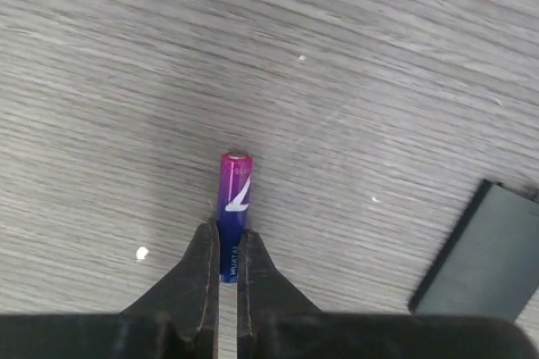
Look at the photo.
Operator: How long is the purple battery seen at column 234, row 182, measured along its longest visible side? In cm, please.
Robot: Around 4.4 centimeters.
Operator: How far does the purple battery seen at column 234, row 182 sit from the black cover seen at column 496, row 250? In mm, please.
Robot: Around 95 millimeters.
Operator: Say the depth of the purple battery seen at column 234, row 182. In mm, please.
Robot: Around 138 millimeters.
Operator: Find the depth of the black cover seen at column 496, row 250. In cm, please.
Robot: Around 15.3 centimeters.
